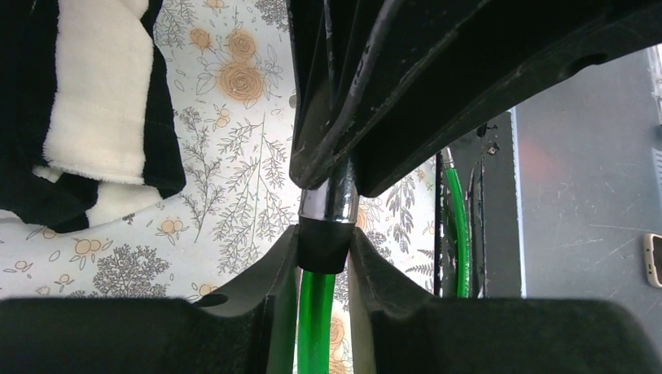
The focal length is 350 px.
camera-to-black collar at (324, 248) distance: 124 mm
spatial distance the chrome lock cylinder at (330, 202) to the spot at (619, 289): 567 mm
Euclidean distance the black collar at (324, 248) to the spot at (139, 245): 215 mm
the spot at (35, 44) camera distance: 221 mm
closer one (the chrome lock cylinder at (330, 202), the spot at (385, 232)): the chrome lock cylinder at (330, 202)
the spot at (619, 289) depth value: 490 mm
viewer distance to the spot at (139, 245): 276 mm
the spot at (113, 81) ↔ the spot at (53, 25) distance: 47 mm
